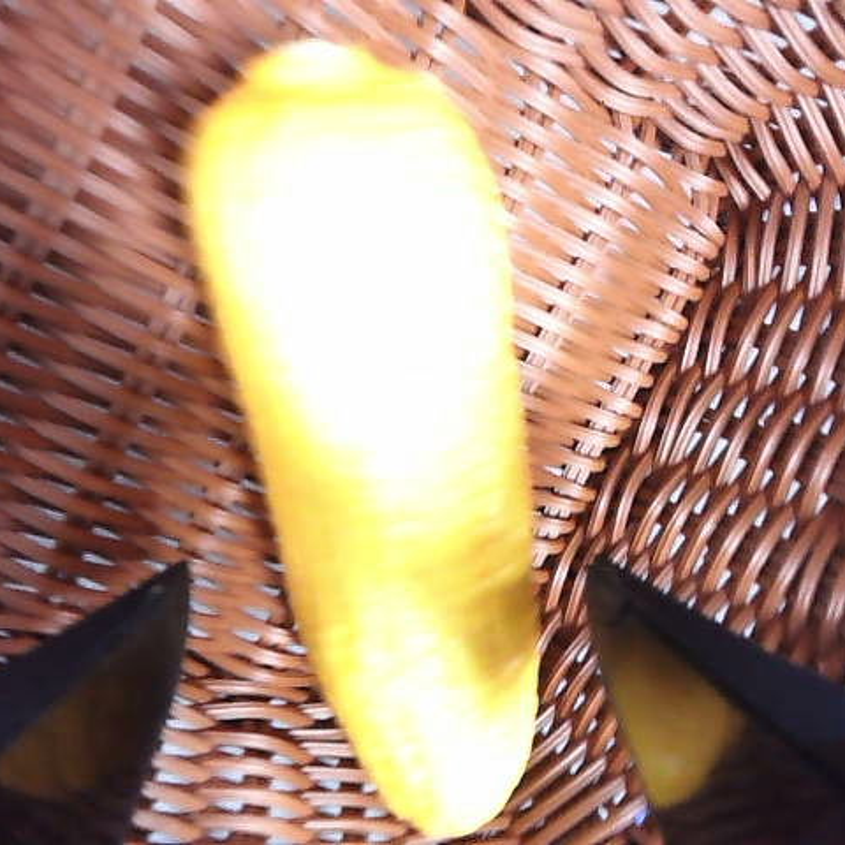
> how far is the blurred stubby yellow corn cob in front of gripper along the direction its pointing
Tell me briefly.
0.8 cm in the pointing direction.
> For alignment with the blurred stubby yellow corn cob, how much vertical motion in the tool frame does the gripper need? Tell me briefly.
Should be 2.3 cm up.
